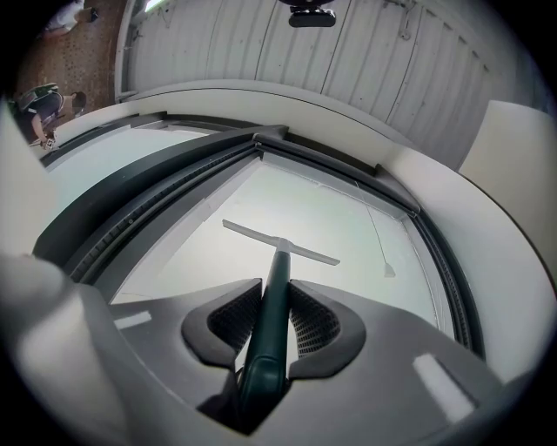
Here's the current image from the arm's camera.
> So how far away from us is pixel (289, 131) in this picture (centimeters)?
102.0 cm
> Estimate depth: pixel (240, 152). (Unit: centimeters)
37.8 cm
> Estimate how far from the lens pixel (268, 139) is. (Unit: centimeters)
46.1 cm
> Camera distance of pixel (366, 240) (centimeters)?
33.9 cm
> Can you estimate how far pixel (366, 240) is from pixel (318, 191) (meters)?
0.235 m
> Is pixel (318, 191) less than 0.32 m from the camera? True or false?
False
